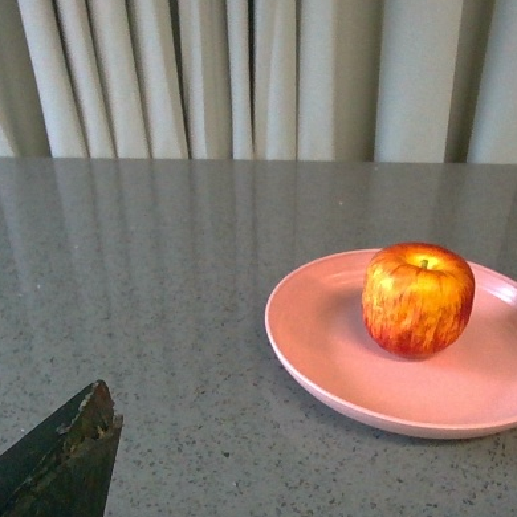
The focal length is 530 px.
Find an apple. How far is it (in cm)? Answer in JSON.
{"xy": [418, 294], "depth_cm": 30.7}
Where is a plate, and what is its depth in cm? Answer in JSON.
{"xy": [504, 371], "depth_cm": 33.2}
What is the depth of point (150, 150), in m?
0.722
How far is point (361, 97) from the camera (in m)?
0.702
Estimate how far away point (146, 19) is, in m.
0.626
